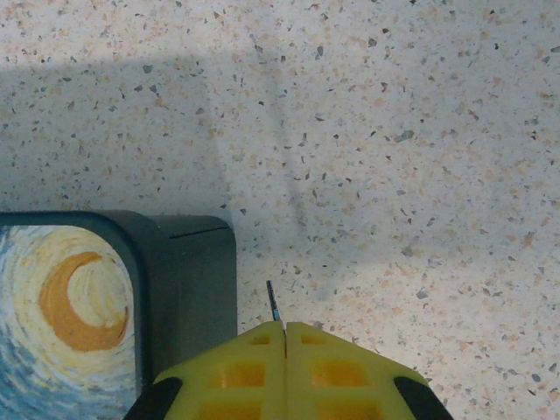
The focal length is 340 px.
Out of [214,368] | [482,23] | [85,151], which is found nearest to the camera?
[214,368]

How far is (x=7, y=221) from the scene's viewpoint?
77mm

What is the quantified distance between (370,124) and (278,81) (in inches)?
1.58

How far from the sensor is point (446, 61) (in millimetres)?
128

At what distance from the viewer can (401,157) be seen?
0.131 meters

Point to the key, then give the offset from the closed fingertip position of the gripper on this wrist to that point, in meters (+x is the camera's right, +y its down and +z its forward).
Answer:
(272,300), offset (-0.005, 0.000, 0.044)

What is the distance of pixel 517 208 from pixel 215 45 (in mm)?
133

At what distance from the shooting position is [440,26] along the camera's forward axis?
0.128m

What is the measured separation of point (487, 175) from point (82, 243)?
133mm

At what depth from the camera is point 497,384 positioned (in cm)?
12.8

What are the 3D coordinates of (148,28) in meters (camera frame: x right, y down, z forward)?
(-0.056, -0.078, 0.143)

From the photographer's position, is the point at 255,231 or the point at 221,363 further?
the point at 255,231

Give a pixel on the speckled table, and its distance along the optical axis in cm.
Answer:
(394,131), 13.1 cm

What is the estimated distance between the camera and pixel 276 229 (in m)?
0.138

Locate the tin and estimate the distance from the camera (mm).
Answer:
[188, 289], 94 mm

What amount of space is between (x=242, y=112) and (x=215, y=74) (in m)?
0.019

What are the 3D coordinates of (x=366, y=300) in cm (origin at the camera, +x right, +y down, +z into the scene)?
(3.3, 3.4, 13.4)

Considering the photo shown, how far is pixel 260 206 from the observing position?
138mm

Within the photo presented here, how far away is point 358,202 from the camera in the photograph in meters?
0.133

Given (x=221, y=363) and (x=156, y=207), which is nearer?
(x=221, y=363)
